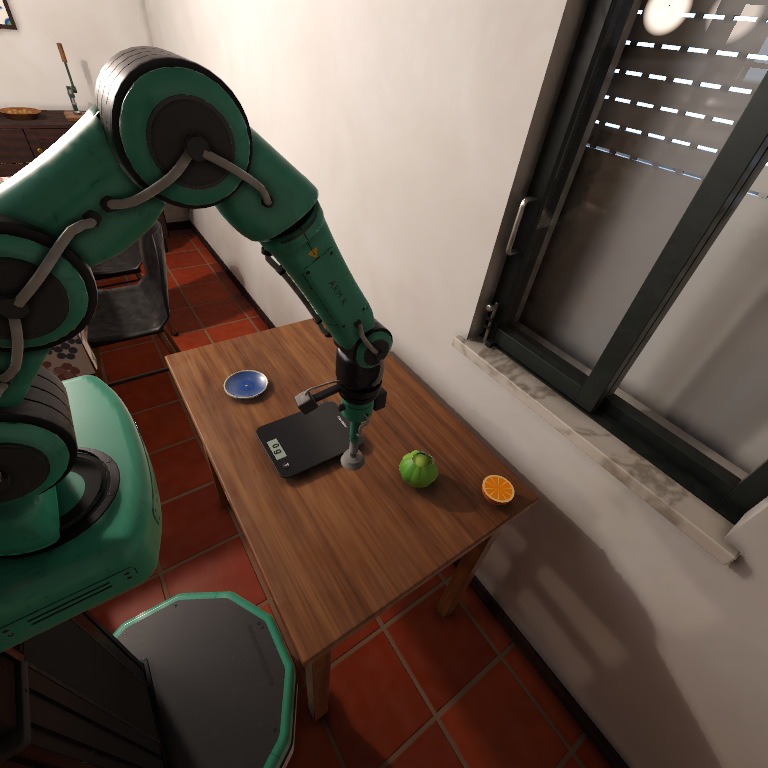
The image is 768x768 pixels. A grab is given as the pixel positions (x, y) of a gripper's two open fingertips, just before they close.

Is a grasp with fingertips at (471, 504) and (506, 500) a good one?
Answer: No

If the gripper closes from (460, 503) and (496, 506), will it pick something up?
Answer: No

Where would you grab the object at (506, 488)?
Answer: [[476, 485], [513, 505]]

